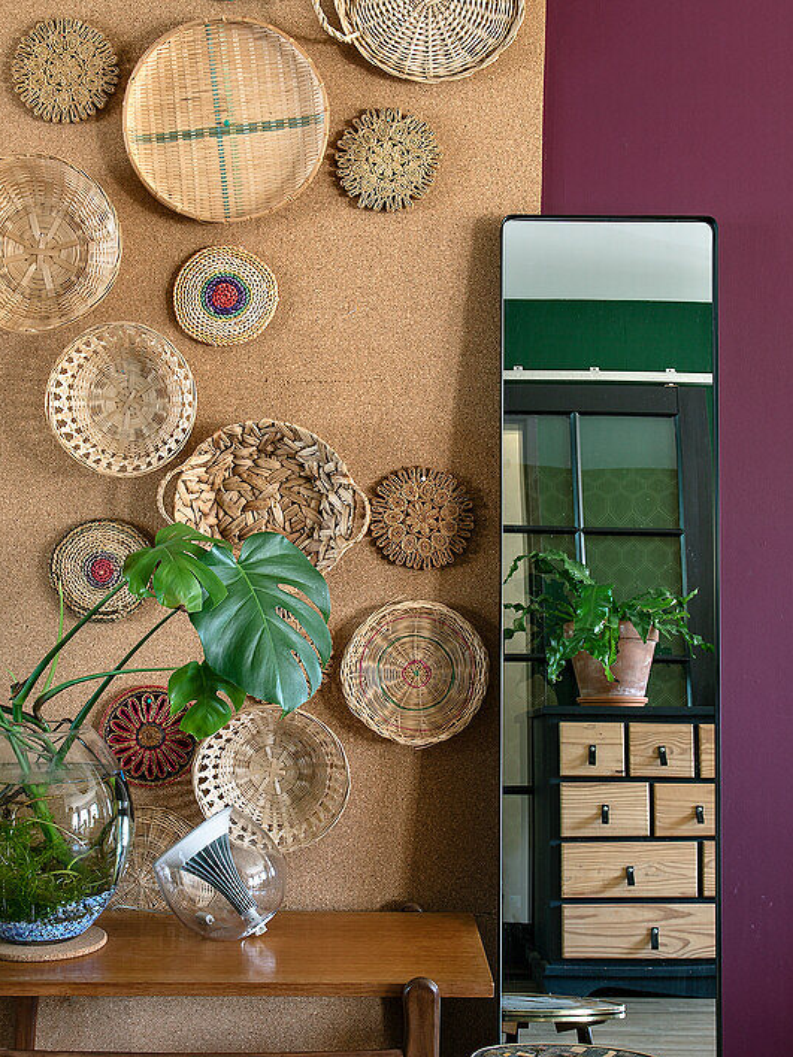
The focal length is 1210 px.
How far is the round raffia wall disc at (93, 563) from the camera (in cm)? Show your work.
Edge pixels: (56, 545), (150, 544)
Real span ≈ 19.4 cm
Span in the image = √((150 − 56)² + (545 − 544)²) = 94 px
Depth = focal length × real span / span in the image = 1210 × 19.4 / 94 = 249.7 cm
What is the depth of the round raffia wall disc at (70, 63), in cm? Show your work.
Edge pixels: (11, 70), (118, 70)
Real span ≈ 22.1 cm
Span in the image = 118 − 11 = 107 px
Depth = focal length × real span / span in the image = 1210 × 22.1 / 107 = 249.9 cm
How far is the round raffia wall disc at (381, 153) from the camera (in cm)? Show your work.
Edge pixels: (335, 159), (440, 159)
Real span ≈ 21.7 cm
Span in the image = 440 − 335 = 105 px
Depth = focal length × real span / span in the image = 1210 × 21.7 / 105 = 250.1 cm
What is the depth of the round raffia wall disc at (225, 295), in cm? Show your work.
Edge pixels: (171, 295), (278, 295)
Real span ≈ 22.1 cm
Span in the image = 278 − 171 = 107 px
Depth = focal length × real span / span in the image = 1210 × 22.1 / 107 = 249.9 cm
